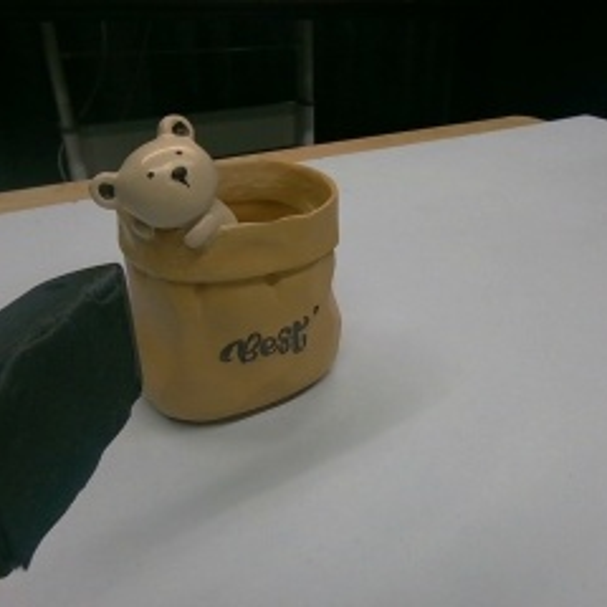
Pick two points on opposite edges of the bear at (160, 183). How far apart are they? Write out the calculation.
Physical size ≈ 3.1 cm
Edge pixels: (133, 151), (207, 238)
Size in the image = √((207 − 133)² + (238 − 151)²) = 114 px
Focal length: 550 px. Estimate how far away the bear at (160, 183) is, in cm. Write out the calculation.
Distance from the camera = focal length × physical size / size in the image = 550 × 3.1 / 114 = 15.0 cm
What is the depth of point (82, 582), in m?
0.151
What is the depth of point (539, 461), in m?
0.198
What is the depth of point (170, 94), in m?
1.861
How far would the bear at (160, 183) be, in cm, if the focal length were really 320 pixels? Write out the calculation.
Distance from the camera = focal length × physical size / size in the image = 320 × 3.1 / 114 = 8.7 cm
